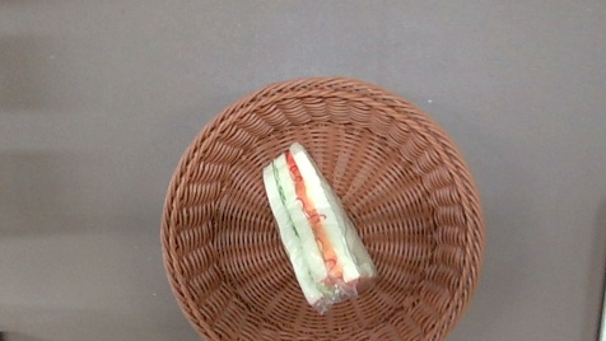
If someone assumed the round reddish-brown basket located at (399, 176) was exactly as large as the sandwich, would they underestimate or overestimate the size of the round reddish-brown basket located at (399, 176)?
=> Underestimate.
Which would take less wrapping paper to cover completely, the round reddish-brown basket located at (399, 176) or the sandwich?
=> The sandwich.
